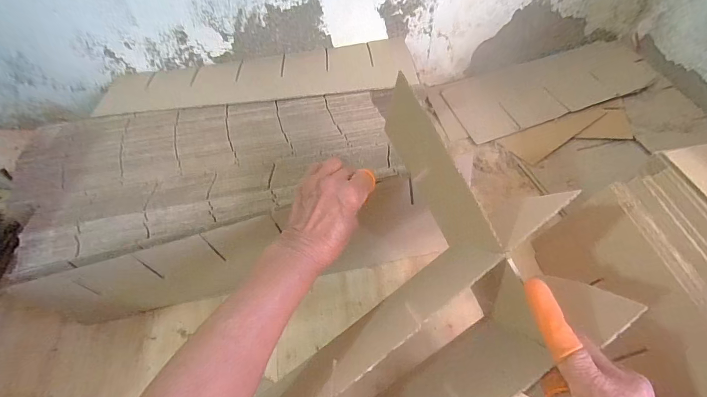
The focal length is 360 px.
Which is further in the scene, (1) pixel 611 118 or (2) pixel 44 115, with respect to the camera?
(2) pixel 44 115

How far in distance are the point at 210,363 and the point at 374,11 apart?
2.062 ft

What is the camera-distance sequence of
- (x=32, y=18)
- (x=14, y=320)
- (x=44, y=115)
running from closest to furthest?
(x=14, y=320), (x=32, y=18), (x=44, y=115)

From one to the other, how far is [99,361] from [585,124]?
84.3cm

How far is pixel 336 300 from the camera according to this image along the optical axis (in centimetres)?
50.7

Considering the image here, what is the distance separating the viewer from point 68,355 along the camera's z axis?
1.539 feet

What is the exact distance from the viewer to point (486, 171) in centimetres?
63.0

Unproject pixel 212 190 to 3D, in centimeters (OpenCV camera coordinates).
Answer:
(-18.8, -1.0, 47.5)

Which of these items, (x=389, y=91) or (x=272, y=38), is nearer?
(x=389, y=91)

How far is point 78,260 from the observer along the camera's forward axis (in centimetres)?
42.0

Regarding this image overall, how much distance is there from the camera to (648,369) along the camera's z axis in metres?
0.376

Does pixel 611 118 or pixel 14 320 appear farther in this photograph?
pixel 611 118

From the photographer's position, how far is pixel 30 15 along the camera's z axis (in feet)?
1.906

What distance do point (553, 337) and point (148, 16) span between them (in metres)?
0.726

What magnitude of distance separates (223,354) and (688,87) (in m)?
0.882

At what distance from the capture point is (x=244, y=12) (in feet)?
2.047

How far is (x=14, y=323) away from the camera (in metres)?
0.501

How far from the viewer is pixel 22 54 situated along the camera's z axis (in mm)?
620

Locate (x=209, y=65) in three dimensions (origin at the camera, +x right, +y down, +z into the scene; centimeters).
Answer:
(-27.4, -25.3, 68.0)

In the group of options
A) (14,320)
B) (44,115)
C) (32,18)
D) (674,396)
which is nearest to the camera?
(674,396)

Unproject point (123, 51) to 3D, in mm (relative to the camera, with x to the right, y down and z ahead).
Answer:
(-415, -266, 644)

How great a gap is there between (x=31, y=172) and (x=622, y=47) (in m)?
1.109

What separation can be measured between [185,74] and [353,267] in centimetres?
48.3
